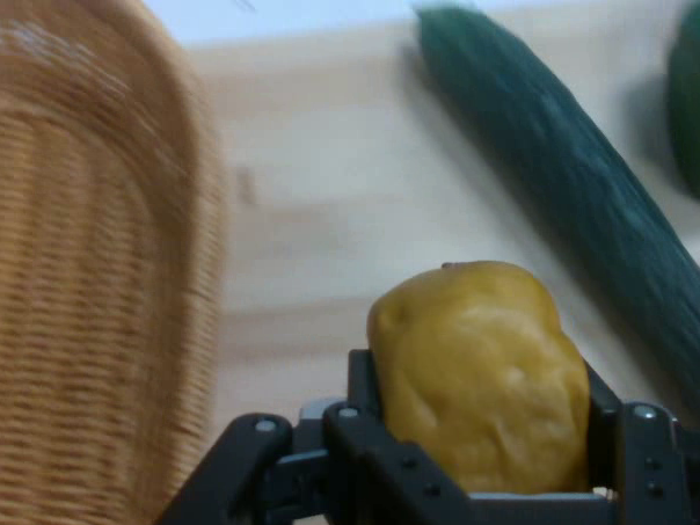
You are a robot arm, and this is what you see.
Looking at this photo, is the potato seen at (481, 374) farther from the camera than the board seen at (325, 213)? No.
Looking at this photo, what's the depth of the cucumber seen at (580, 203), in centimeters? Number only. 29.4
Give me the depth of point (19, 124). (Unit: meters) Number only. 0.335
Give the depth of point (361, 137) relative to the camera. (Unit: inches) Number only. 13.1
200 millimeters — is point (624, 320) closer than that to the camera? No.
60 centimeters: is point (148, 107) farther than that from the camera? No.
